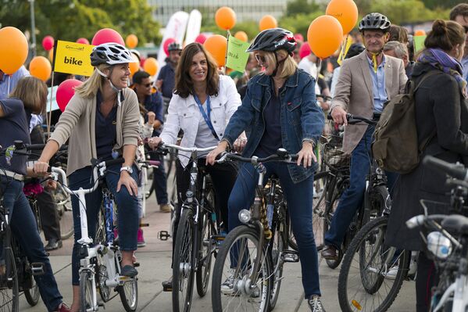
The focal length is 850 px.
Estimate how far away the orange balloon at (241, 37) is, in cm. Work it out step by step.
Endpoints: (235, 33), (248, 39)
Actual span: about 32.8 cm
Apparent span = sqrt((248 - 235)^2 + (39 - 33)^2) = 14 px
Depth = focal length * actual span / apparent span = 850 * 32.8 / 14 = 1991.4 cm
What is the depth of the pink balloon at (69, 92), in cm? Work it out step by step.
Endpoints: (80, 81), (60, 111)
Actual span: about 36.9 cm
Apparent span = sqrt((80 - 60)^2 + (111 - 81)^2) = 36 px
Depth = focal length * actual span / apparent span = 850 * 36.9 / 36 = 871.2 cm
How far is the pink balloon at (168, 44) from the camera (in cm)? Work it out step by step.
Endpoints: (173, 38), (164, 53)
Actual span: about 37.5 cm
Apparent span = sqrt((173 - 164)^2 + (53 - 38)^2) = 17 px
Depth = focal length * actual span / apparent span = 850 * 37.5 / 17 = 1875.0 cm
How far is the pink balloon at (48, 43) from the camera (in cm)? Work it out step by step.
Endpoints: (48, 35), (48, 51)
Actual span: about 35.5 cm
Apparent span = 51 - 35 = 16 px
Depth = focal length * actual span / apparent span = 850 * 35.5 / 16 = 1885.9 cm
